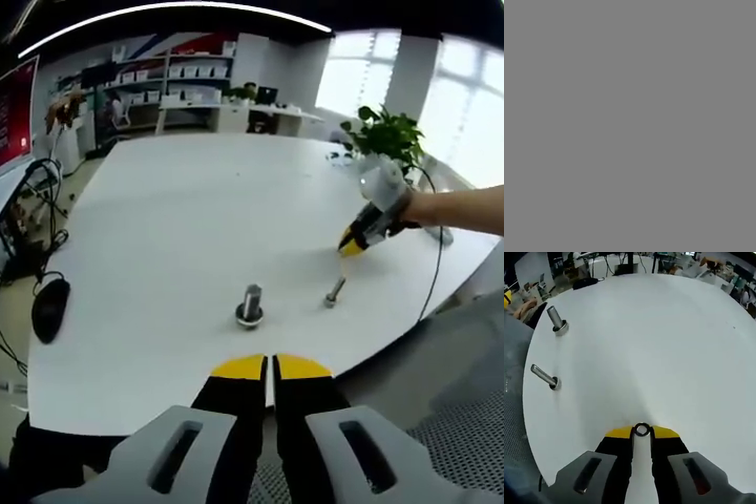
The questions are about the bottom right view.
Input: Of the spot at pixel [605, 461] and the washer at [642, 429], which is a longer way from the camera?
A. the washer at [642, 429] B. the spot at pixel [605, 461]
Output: A.
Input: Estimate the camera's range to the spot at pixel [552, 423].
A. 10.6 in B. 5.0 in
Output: B.
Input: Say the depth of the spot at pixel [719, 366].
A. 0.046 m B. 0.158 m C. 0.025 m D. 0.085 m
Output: B.
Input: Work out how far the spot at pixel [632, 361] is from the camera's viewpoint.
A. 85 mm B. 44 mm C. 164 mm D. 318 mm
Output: C.
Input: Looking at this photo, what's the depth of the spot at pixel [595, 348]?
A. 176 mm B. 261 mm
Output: A.
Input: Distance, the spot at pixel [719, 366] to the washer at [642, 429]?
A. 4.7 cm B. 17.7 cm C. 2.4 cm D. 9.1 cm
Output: B.
